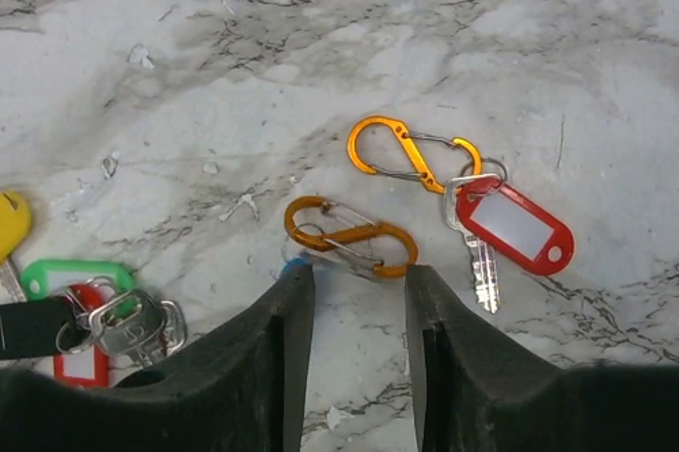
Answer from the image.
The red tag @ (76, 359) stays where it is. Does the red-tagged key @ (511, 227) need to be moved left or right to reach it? left
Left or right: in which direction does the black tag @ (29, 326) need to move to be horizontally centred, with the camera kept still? right
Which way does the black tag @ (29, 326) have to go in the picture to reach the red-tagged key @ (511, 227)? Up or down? up
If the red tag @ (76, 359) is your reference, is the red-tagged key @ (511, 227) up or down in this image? up
